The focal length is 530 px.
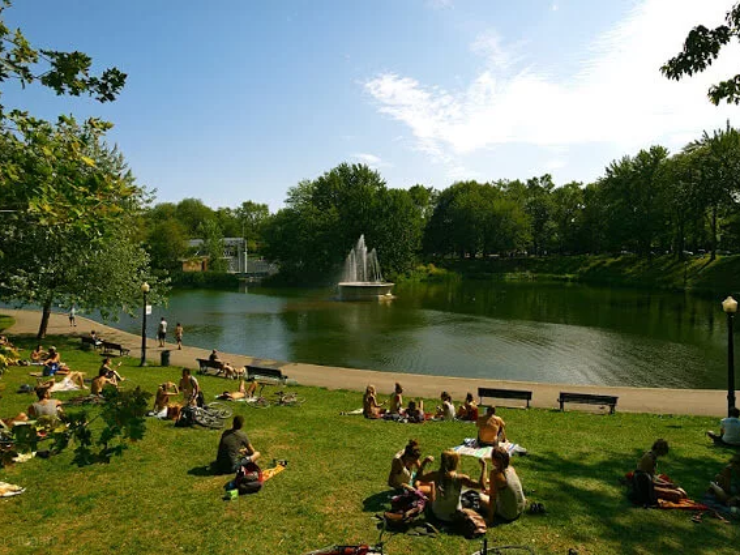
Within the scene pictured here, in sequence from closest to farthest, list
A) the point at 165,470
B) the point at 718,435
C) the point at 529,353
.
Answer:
the point at 165,470 → the point at 718,435 → the point at 529,353

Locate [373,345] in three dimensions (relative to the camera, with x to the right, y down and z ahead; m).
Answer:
(0.23, 4.05, 31.61)

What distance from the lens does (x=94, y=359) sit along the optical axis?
78.1 ft

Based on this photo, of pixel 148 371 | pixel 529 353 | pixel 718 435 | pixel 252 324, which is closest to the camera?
pixel 718 435

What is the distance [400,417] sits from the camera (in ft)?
48.7

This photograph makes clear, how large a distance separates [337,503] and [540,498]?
3417mm

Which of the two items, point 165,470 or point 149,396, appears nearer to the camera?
point 149,396

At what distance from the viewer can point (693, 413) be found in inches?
665

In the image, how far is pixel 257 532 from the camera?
25.2 ft

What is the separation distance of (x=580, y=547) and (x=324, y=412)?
31.1 ft

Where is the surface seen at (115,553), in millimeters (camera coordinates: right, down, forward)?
(-3423, 3704, 7137)

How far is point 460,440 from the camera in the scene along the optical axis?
41.7 ft

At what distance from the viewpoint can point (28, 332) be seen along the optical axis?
1220 inches

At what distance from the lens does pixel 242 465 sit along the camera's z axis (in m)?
9.47

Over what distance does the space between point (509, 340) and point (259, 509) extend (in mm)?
27389

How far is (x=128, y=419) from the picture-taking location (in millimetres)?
3930

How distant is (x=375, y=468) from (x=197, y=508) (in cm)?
341

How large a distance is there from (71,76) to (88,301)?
23.8 m

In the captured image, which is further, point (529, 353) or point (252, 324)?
point (252, 324)

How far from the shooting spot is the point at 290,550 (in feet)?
23.4

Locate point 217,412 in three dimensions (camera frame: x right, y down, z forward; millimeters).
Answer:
(-4067, 3581, 14130)

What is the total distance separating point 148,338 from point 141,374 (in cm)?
1231
